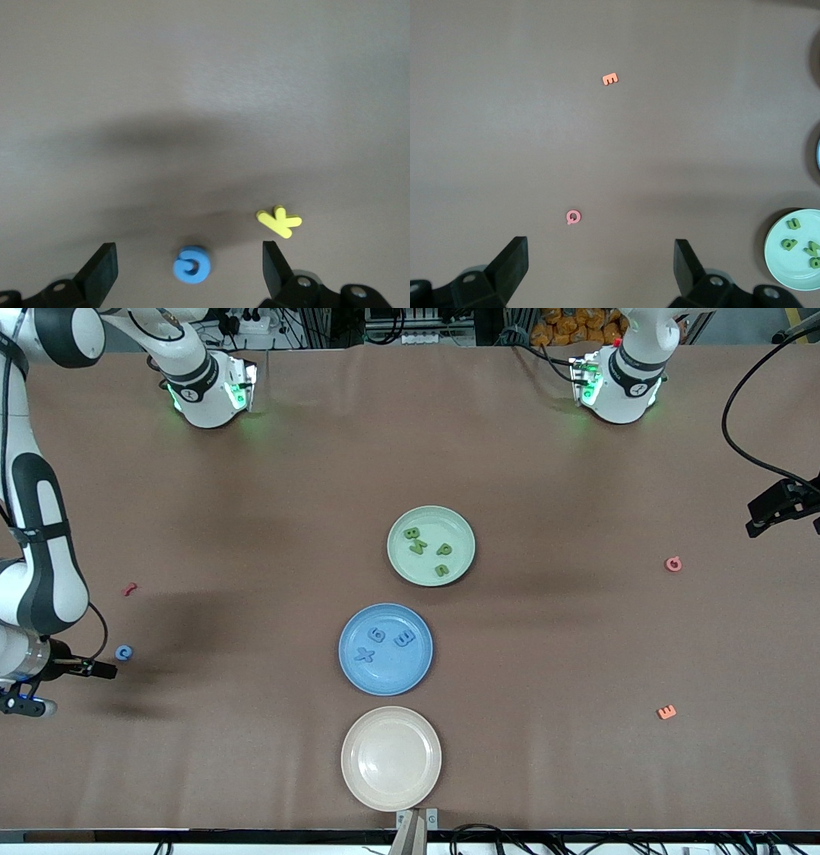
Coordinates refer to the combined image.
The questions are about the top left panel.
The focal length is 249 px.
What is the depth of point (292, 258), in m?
0.223
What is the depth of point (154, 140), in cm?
20.6
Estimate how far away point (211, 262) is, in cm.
22.3
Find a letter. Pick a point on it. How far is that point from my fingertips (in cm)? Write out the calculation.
Where the fingertips would meet: pixel (190, 245), depth ≈ 16.4 cm
Letter: pixel (191, 264), depth ≈ 21.6 cm
Ahead = object depth - fingertip depth = 21.6 - 16.4 = 5.2 cm
Right of the fingertips ≈ -0.2 cm
Down from the fingertips ≈ 3.6 cm
Straight-line distance = sqrt(ahead^2 + right^2 + down^2) = sqrt(5.2^2 + (-0.2)^2 + 3.6^2) = 6.3 cm
